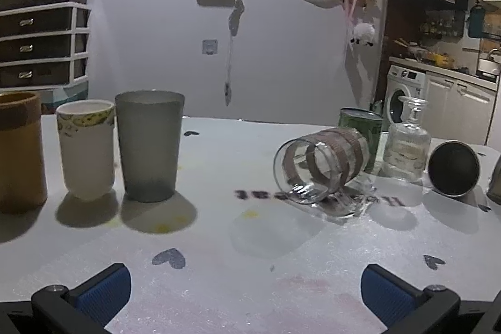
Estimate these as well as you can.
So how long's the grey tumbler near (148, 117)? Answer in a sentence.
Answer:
The object referred to as the grey tumbler near (148, 117) is roughly 0.122 m long.
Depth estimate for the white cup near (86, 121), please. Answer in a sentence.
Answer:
The white cup near (86, 121) sits 0.307 m from the camera.
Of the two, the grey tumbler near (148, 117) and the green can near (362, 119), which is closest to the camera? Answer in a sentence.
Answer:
Of the two, the grey tumbler near (148, 117) and the green can near (362, 119), the one nearest the camera is the grey tumbler.
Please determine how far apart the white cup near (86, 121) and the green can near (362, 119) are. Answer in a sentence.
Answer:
The estimated distance from the green can near (362, 119) to the white cup near (86, 121) is 0.366 m.
